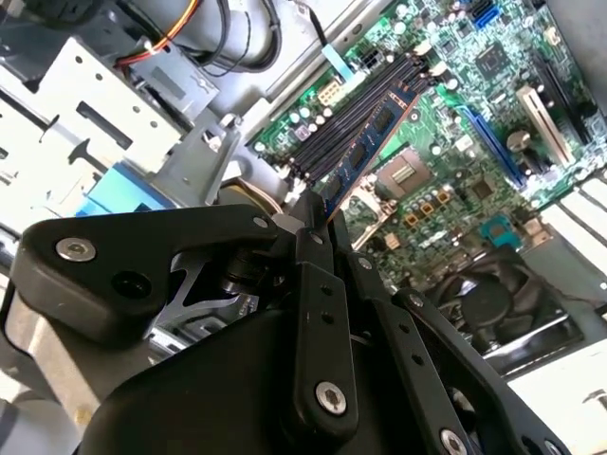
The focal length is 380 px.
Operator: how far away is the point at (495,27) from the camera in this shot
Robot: about 289 mm
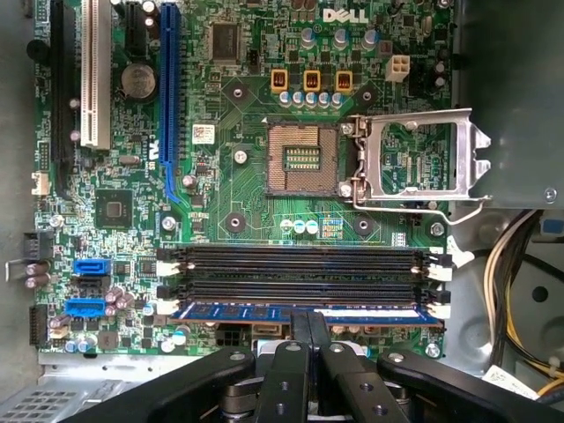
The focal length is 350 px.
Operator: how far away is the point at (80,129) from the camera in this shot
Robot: about 196 mm
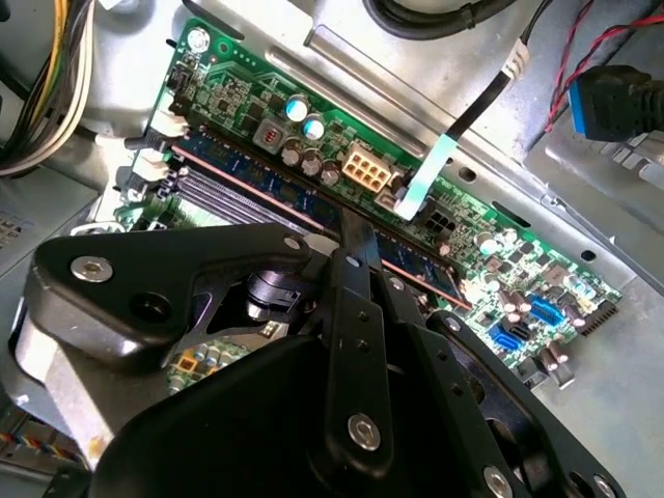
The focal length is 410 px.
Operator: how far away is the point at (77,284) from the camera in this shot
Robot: about 65 mm
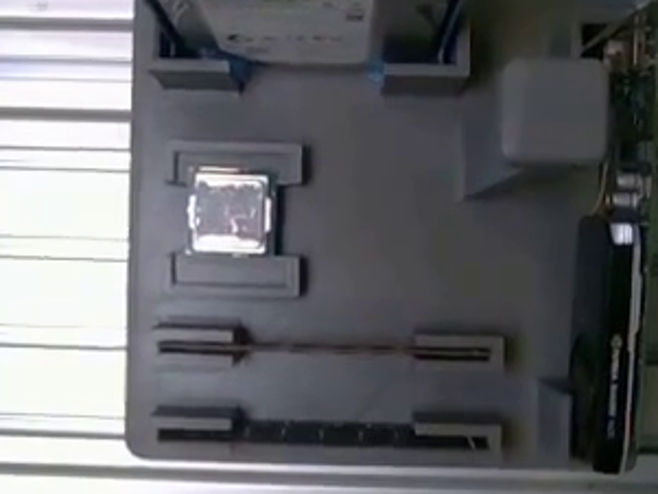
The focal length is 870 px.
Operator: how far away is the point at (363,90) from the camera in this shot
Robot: about 372 mm
